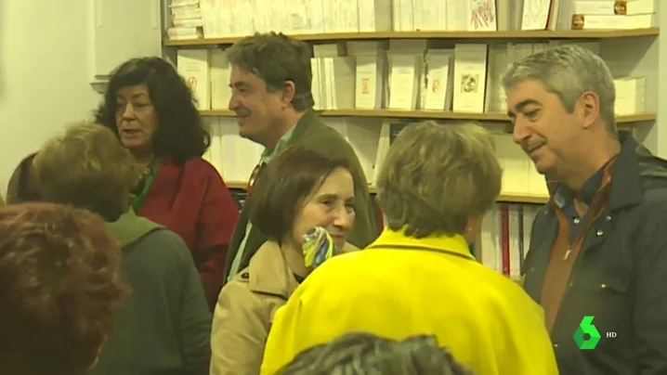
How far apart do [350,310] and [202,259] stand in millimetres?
2889

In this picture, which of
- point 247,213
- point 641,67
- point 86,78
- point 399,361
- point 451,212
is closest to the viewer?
point 399,361

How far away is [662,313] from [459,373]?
2202 mm

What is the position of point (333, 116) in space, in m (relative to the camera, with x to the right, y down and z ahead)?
(0.00, -0.33, 9.74)

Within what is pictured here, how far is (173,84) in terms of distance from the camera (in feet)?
23.5

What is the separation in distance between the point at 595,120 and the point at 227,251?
2.16 m

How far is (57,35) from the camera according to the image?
10.3m

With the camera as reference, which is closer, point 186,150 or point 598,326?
point 598,326

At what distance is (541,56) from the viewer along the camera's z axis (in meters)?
4.91

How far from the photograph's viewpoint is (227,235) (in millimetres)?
6805

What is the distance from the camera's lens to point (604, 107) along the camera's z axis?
4.84 m

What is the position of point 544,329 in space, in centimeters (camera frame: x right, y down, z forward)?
(41, 27, 407)

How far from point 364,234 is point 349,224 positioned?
0.98 metres

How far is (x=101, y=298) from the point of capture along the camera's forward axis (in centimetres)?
299

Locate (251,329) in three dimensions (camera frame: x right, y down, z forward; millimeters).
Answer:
(-178, 308, 4574)

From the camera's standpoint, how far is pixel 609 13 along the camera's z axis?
824 centimetres

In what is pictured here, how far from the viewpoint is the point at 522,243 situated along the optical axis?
892cm

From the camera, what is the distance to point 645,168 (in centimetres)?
465

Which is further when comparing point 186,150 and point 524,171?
point 524,171

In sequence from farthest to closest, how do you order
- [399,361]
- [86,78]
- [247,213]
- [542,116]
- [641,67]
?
[86,78], [641,67], [247,213], [542,116], [399,361]

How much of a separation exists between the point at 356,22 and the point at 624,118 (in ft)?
5.77

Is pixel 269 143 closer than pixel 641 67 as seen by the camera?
Yes

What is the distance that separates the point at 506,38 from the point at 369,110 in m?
0.82
